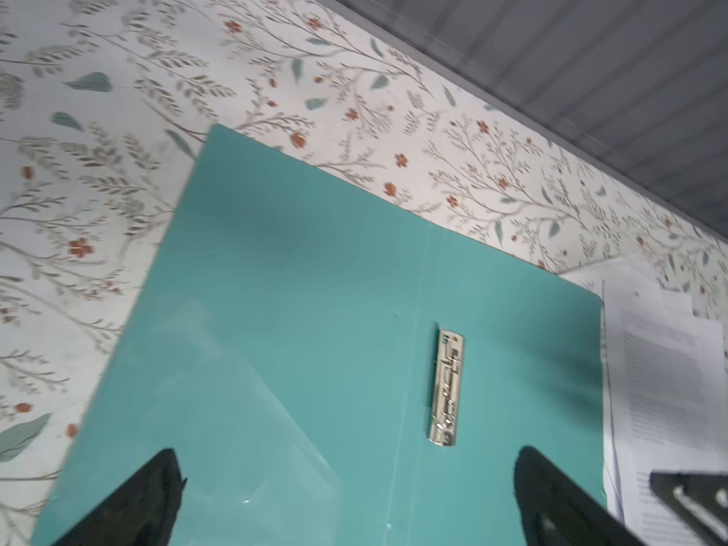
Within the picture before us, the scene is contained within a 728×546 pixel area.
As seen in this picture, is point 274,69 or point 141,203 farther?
point 274,69

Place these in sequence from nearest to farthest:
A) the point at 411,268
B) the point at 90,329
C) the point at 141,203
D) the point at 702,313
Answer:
the point at 90,329
the point at 141,203
the point at 411,268
the point at 702,313

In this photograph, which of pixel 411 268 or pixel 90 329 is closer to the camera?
pixel 90 329

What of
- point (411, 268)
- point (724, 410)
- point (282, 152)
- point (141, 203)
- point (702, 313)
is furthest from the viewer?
point (702, 313)

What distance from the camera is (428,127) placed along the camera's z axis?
1.354ft

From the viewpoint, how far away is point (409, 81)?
421 mm

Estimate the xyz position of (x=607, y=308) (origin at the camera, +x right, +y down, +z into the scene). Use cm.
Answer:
(31.2, 4.3, 45.6)

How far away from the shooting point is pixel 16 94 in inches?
9.59

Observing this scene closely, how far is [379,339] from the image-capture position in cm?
31.5

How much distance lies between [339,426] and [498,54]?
0.472 m

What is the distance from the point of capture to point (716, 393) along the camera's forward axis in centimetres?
50.7

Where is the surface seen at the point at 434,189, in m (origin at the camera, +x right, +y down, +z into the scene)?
(0.079, -0.088, 0.392)

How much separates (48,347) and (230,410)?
0.126 m

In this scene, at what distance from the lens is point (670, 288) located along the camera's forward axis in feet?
1.742

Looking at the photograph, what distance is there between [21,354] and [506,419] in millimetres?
401

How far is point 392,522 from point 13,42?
0.467 meters

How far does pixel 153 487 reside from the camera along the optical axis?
0.258 feet

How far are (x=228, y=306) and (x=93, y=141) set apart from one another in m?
0.162

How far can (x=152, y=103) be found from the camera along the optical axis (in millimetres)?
284

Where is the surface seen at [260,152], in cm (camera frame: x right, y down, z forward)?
(-9.8, -10.5, 31.4)

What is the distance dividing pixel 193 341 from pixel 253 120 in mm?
199

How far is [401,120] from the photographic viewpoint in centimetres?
39.8
